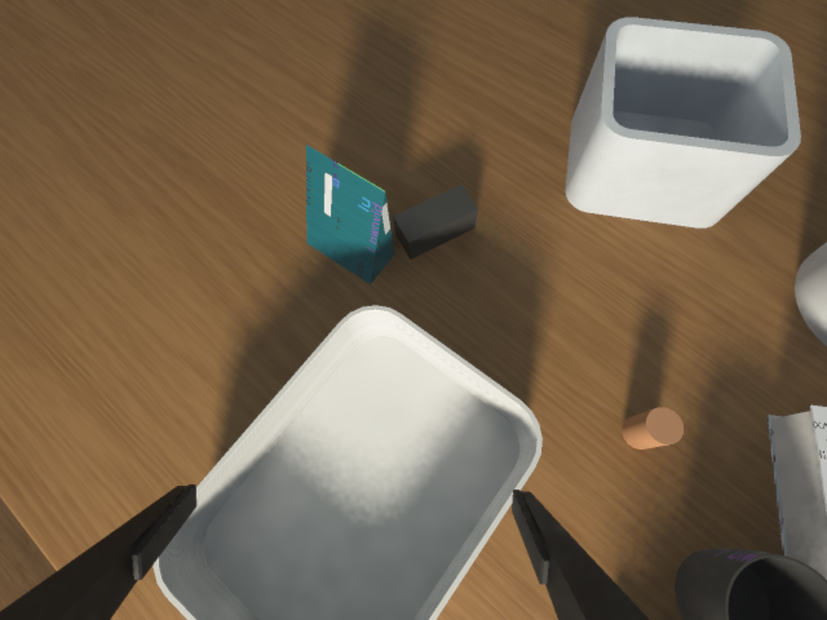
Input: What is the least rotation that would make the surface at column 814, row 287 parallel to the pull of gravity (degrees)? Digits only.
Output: 5
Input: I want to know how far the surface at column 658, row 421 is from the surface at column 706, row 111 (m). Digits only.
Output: 0.209
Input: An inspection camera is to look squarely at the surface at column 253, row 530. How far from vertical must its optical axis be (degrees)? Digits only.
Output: 0
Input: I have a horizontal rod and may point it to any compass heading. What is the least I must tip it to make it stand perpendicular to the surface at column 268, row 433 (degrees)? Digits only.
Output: 0
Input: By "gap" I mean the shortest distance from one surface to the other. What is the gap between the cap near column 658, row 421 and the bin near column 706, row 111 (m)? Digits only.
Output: 0.121
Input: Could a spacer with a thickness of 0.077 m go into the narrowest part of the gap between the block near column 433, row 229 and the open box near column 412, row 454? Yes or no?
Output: no
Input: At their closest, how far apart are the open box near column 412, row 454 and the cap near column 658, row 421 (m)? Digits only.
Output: 0.052
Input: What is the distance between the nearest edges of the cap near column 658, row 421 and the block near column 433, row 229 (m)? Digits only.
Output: 0.138
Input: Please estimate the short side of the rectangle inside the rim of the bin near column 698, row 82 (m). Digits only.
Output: 0.072
